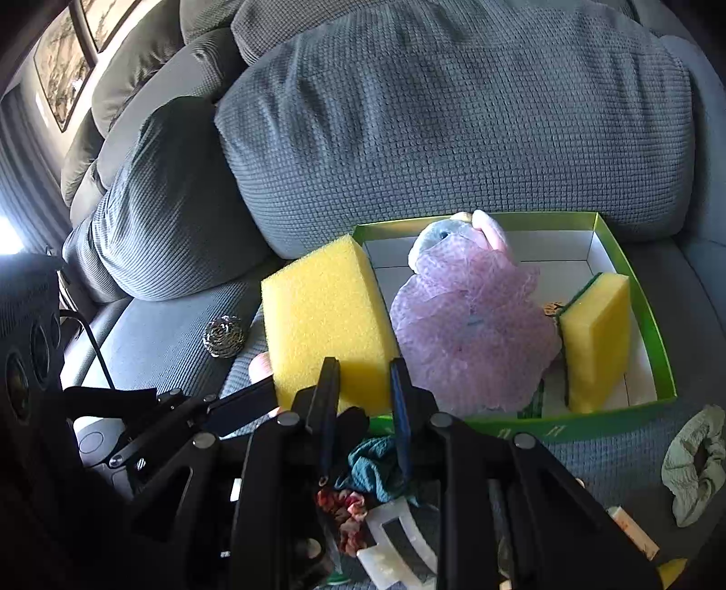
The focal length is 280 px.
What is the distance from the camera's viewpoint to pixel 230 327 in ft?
1.104

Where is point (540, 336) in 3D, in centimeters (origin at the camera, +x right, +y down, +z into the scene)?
(10.5, 2.3, 14.4)

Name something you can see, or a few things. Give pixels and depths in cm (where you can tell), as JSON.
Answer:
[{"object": "white clip", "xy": [395, 540]}, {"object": "teal scrunchie", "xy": [375, 466], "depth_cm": 15.5}]

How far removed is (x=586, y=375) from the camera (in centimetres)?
13.3

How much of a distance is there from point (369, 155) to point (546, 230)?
19.6 centimetres

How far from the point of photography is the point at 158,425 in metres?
0.093

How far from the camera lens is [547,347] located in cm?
14.4

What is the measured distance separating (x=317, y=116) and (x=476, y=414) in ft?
0.943

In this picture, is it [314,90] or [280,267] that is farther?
[280,267]

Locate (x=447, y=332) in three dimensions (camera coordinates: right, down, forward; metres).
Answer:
(0.048, 0.021, 0.161)

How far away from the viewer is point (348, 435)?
0.337ft

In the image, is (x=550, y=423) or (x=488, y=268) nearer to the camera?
(x=550, y=423)

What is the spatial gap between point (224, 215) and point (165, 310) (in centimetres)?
28.0

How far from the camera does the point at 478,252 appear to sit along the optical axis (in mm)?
170

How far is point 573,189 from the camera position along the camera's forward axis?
0.662 ft

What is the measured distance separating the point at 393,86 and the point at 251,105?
0.556ft

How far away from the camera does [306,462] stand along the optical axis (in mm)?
65

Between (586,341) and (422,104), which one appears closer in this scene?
(586,341)
